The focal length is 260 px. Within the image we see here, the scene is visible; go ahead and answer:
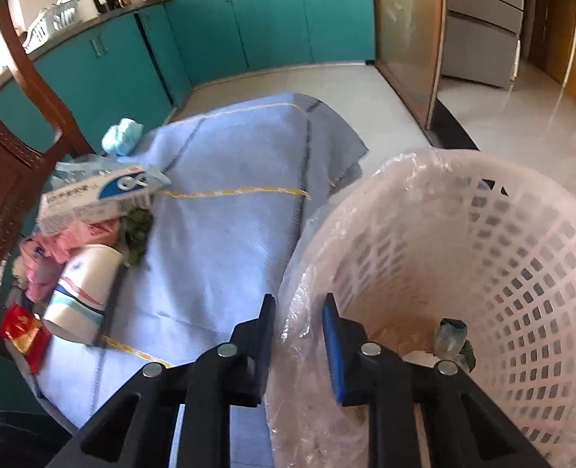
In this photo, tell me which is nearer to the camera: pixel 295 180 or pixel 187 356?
pixel 187 356

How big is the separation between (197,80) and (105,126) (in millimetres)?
925

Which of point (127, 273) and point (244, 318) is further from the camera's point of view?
point (127, 273)

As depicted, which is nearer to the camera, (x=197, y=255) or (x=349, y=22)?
(x=197, y=255)

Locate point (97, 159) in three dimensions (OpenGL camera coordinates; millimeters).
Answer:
(-225, 87, -229)

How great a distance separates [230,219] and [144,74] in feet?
4.232

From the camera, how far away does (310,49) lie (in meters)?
1.288

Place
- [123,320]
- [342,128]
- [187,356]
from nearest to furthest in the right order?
[187,356], [123,320], [342,128]

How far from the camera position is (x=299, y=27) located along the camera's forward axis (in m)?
1.158

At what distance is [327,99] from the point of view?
1123 millimetres

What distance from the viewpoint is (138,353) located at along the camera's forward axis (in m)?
0.153

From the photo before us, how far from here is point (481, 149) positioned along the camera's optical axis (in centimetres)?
81.1

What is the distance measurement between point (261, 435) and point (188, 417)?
97mm

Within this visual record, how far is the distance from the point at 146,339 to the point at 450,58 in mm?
1871

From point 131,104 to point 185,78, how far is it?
0.622 metres

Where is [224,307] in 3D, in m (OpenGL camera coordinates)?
(-0.043, -0.049, -0.162)

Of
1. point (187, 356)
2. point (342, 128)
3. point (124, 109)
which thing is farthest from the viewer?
point (124, 109)

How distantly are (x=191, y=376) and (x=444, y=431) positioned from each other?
0.072 m

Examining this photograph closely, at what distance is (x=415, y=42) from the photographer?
2.432 ft

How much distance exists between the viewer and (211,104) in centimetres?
129.3

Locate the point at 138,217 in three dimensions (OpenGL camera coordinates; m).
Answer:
(-0.139, 0.016, -0.207)

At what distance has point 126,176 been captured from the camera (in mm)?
224

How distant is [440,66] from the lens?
0.645 metres
